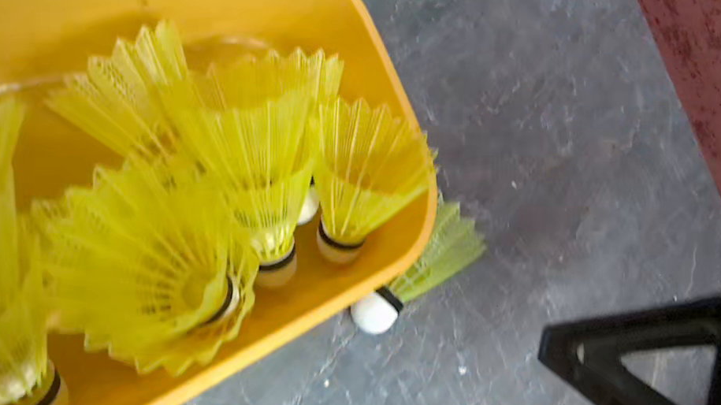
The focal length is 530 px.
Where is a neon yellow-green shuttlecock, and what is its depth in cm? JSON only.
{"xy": [108, 99], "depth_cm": 21.9}
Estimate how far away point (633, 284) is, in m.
0.442
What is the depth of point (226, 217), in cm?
20.8
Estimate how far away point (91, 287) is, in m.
0.194
